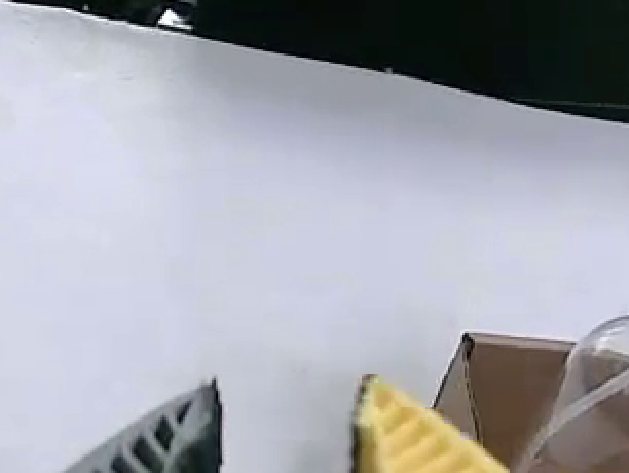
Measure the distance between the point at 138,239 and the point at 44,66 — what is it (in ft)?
0.38

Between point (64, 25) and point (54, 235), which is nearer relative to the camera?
point (54, 235)

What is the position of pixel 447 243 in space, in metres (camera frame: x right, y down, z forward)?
(0.052, 0.003, 0.367)

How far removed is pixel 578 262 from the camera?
1.231 feet

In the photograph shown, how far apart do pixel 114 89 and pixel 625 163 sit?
238mm

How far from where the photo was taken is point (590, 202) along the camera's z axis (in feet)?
1.34

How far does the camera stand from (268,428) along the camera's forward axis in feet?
0.92

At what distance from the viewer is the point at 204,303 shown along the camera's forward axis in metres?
0.31

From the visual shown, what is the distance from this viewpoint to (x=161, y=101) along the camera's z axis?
0.40 metres

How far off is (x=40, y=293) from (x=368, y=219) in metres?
0.13

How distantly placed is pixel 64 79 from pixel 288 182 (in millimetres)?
109

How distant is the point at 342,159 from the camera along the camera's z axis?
0.40 m

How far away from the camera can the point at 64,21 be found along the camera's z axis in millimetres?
430

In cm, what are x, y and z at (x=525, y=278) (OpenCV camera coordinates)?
(8.1, 1.6, 36.1)

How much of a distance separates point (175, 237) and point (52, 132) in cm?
7.4

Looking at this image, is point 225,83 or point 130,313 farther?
point 225,83

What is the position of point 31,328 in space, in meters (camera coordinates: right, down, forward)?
(-0.088, 0.029, 0.290)

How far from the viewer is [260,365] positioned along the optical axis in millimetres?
299

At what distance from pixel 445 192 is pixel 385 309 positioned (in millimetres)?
82

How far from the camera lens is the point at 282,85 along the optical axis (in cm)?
42.9
